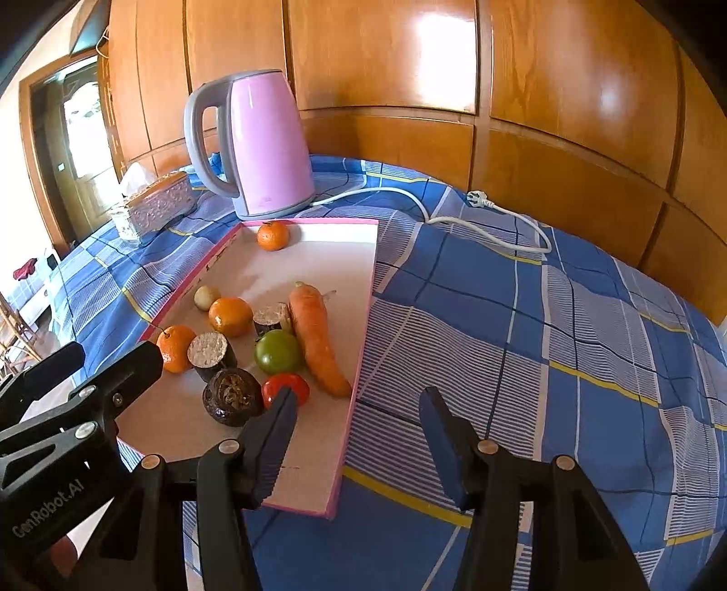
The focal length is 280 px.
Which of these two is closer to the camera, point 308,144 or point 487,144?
point 487,144

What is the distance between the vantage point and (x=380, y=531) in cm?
12.0

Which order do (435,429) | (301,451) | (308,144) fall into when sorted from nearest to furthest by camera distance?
(435,429) → (301,451) → (308,144)

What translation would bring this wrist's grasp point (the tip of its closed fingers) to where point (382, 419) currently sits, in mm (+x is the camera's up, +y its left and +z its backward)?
(-29, -15, -42)

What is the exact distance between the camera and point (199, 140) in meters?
0.265

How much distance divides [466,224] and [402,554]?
333 millimetres

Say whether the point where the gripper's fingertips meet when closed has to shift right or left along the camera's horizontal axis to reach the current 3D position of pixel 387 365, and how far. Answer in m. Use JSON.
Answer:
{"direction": "right", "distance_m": 0.021}

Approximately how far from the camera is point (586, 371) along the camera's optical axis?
0.188m

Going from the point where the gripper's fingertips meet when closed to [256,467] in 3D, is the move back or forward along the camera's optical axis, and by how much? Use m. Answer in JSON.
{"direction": "back", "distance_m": 0.063}

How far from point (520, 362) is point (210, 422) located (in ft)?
0.803

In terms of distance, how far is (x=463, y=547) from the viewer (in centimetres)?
10.7

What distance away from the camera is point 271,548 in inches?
4.36

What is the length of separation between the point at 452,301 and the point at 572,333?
0.137 metres

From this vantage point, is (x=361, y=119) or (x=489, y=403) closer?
(x=489, y=403)

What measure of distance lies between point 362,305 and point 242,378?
0.399 ft

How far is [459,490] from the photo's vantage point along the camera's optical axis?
2.43 inches

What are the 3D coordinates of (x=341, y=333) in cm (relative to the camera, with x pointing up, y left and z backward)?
(-1.3, 1.3, -22.4)

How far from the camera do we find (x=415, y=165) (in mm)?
449

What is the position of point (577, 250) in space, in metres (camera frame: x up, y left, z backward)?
(0.103, -0.341, -0.325)

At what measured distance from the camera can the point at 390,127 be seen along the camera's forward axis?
1.374 feet

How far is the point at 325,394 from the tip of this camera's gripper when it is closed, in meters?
0.059

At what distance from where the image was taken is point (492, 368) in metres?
0.200

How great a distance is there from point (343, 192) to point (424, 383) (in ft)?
1.238

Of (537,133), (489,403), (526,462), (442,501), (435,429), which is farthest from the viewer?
(537,133)

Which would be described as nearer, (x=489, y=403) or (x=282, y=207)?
(x=489, y=403)

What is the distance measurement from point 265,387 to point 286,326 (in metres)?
0.052

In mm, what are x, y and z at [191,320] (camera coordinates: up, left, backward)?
(-3, 158, -234)
